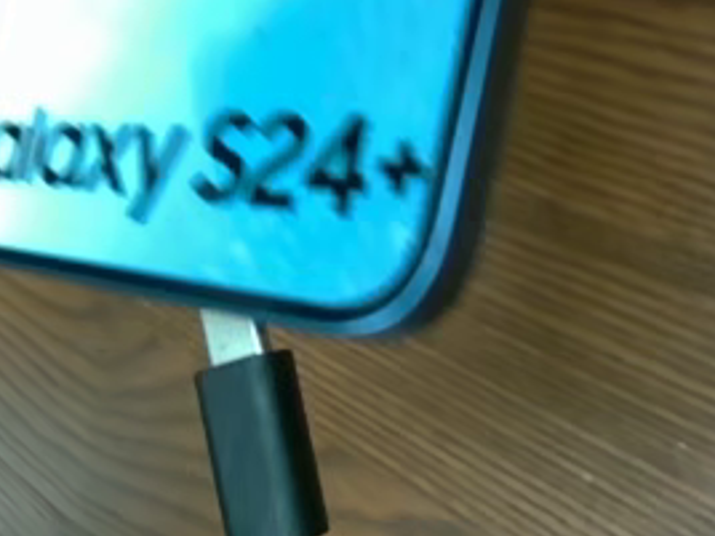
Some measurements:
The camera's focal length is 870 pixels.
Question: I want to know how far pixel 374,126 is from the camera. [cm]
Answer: 7.2 cm.

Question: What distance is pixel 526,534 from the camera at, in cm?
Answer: 22.4 cm.

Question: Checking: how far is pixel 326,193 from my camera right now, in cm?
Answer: 7.3 cm.

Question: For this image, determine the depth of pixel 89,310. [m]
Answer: 0.346 m.

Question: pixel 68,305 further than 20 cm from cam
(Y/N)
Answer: Y.

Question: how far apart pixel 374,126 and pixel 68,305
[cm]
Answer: 31.0 cm.

